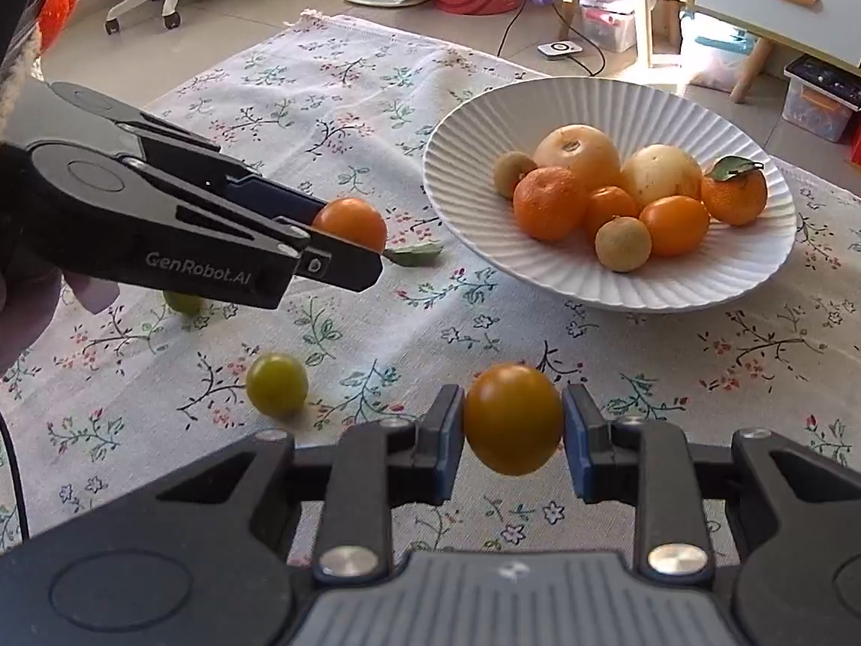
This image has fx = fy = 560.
Using column numbers that increase to the right, is the column of the green leaf seen at [727, 167] the bigger number compared with the small orange fruit seen at [547, 201]?
Answer:
yes
If image x increased to the left instead, would the x of the yellow-green fruit seen at [276, 381] minus the x of the small orange fruit seen at [547, 201] be positive or negative?
Answer:
positive
A person faces the camera. To push the yellow-green fruit seen at [276, 381] toward the green leaf seen at [727, 167], which way should they slide it, their left or right?
Answer:
left
